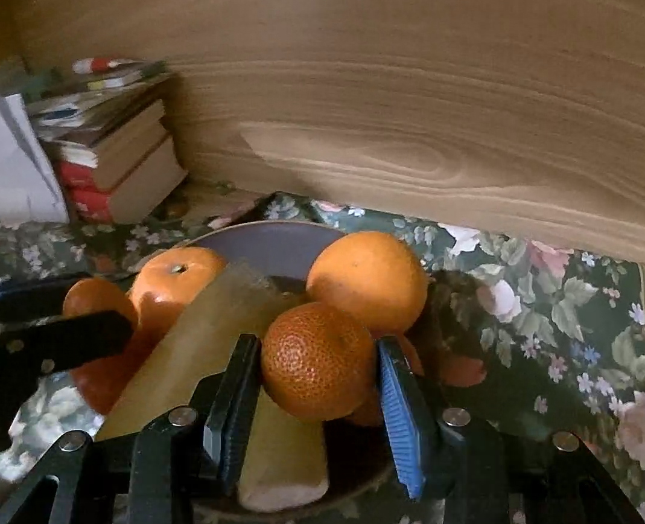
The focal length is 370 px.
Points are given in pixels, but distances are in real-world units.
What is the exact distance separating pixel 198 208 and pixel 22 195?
0.611 feet

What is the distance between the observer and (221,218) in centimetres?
28.6

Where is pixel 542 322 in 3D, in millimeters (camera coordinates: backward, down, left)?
(-223, 42, -151)

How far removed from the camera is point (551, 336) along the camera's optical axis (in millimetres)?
213

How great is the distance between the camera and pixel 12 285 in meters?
0.122

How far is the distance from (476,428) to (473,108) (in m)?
0.217

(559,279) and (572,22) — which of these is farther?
(559,279)

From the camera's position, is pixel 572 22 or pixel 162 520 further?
pixel 572 22

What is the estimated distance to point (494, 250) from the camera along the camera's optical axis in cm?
25.2

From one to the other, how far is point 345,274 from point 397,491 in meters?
0.112

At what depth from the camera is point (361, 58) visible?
0.747 ft

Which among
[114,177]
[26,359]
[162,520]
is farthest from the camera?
[114,177]

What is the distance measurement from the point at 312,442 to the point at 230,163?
0.274 m

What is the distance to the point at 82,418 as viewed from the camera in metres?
0.177

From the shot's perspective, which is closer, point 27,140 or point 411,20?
point 411,20

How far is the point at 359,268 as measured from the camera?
0.184 m

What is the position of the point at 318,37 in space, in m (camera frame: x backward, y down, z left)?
(-0.226, -0.156, 0.002)

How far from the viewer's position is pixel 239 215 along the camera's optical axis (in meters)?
0.288

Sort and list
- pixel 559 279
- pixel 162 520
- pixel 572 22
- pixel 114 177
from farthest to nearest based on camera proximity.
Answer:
1. pixel 114 177
2. pixel 559 279
3. pixel 572 22
4. pixel 162 520

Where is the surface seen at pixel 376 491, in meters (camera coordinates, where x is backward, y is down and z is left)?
(-0.152, 0.108, -0.026)

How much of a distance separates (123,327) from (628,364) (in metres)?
0.296

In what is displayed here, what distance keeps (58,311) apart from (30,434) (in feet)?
0.371

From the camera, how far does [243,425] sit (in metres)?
0.083
